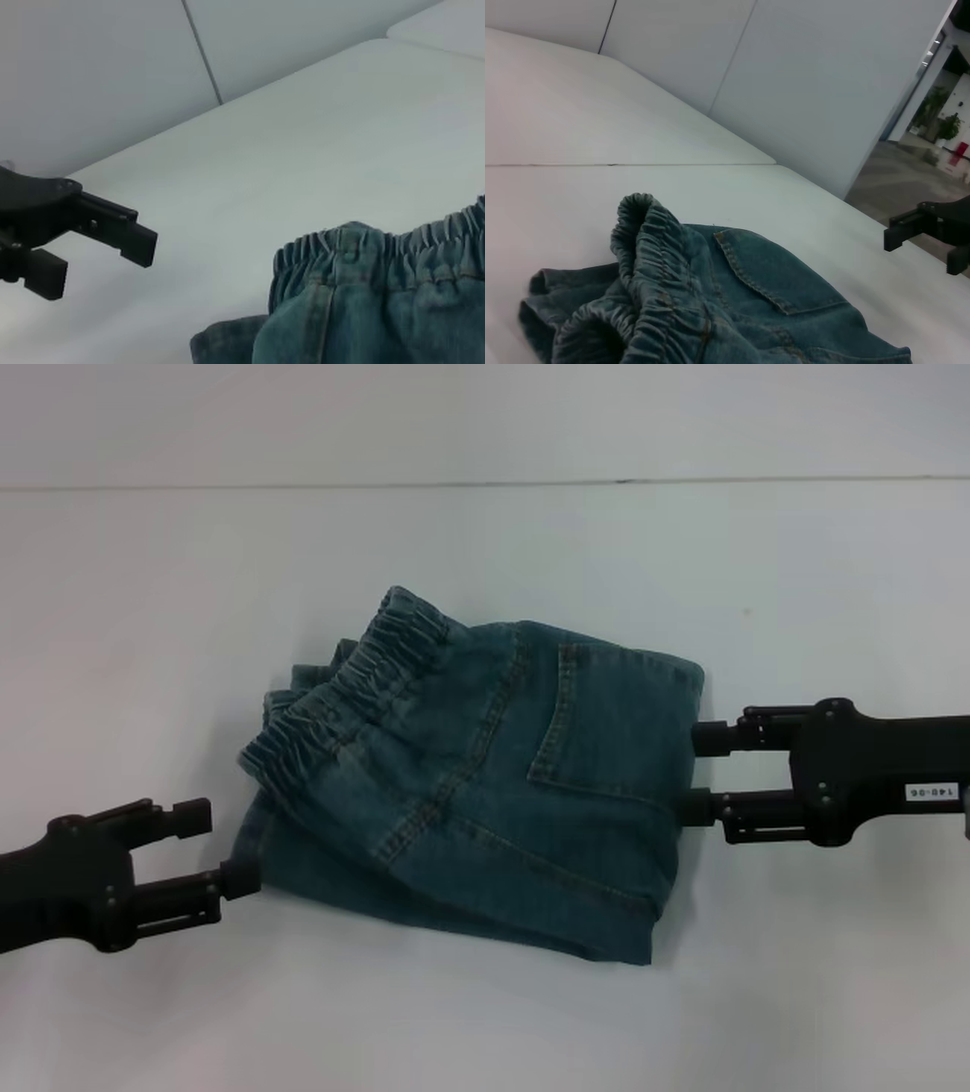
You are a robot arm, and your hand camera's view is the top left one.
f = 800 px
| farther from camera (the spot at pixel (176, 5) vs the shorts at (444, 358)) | The spot at pixel (176, 5). |
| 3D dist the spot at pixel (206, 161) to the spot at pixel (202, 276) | 204 millimeters. |
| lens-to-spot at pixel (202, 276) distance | 566 millimeters. |
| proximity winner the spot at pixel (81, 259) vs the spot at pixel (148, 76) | The spot at pixel (81, 259). |
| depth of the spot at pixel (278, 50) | 898 millimeters. |
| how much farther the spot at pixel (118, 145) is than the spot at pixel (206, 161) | 117 millimeters. |
